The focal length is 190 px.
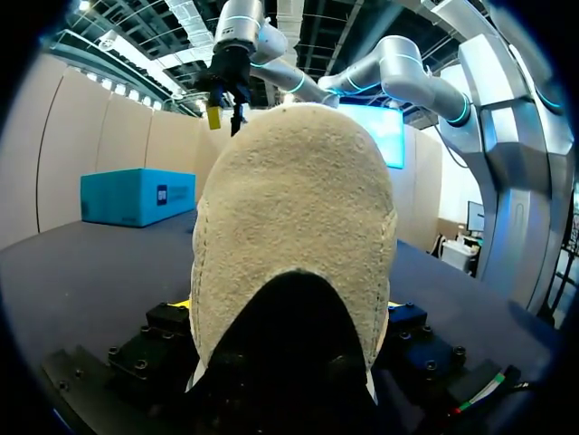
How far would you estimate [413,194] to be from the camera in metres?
2.15

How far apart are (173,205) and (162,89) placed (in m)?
5.95

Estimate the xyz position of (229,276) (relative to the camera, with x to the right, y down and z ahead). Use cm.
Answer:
(-2.1, 1.9, 6.3)

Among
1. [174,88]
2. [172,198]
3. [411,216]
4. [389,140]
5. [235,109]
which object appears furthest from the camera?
[174,88]

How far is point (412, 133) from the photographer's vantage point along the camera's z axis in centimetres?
198.7

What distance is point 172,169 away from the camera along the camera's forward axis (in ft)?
7.19

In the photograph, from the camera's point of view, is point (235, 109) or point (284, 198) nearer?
point (284, 198)

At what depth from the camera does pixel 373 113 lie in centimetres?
162.1

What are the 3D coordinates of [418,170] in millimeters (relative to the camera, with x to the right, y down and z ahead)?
(1782, -697, 2108)

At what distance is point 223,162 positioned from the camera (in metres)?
0.07

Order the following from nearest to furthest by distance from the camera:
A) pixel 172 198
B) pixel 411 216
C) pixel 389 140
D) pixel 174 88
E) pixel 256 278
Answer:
pixel 256 278, pixel 172 198, pixel 389 140, pixel 411 216, pixel 174 88

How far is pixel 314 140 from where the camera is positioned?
0.223 ft

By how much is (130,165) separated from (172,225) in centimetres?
214.2

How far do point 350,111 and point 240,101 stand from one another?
5.891ft

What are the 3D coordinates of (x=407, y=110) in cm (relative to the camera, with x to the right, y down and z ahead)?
(270.5, -252.5, 315.4)

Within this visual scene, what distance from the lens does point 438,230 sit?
7.735 ft

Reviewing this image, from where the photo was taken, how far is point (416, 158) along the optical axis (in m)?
2.06

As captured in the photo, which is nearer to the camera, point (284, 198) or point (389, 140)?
point (284, 198)

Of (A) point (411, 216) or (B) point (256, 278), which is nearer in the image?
(B) point (256, 278)

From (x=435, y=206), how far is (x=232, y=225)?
3.24 meters

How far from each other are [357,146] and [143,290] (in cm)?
21.4

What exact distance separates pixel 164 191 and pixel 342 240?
54.1 cm

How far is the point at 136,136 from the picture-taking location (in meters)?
1.60
